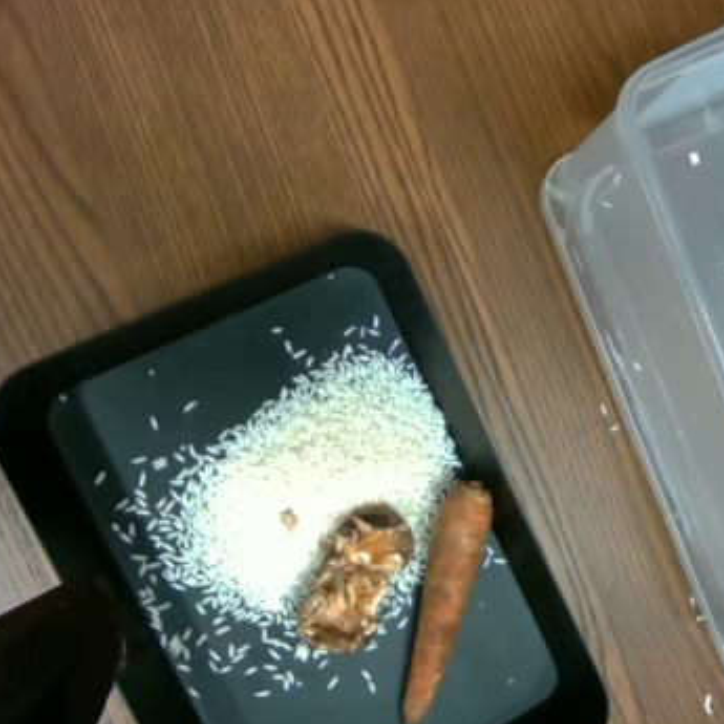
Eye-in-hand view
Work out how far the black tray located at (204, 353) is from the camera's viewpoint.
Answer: Roughly 323 mm from the viewpoint.
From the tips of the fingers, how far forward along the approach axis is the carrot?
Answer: 188 mm.
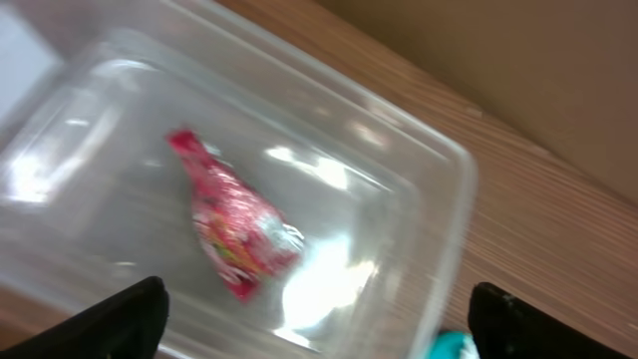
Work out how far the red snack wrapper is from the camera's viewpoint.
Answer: Roughly 252 mm from the viewpoint.
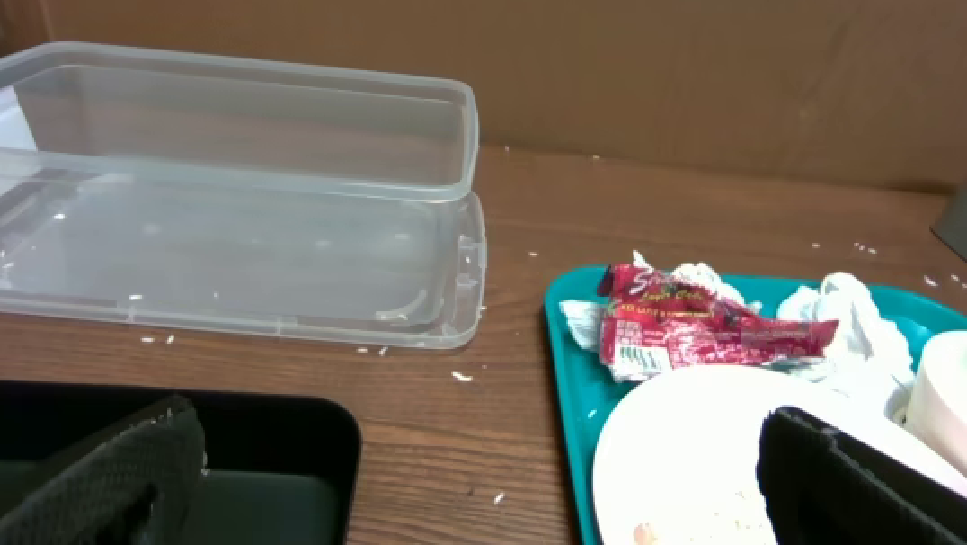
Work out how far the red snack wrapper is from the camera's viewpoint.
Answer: Roughly 338 mm from the viewpoint.
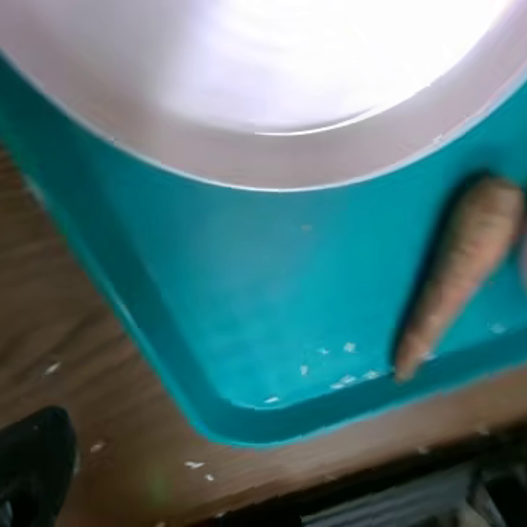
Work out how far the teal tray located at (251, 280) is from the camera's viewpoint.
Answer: Roughly 211 mm from the viewpoint.
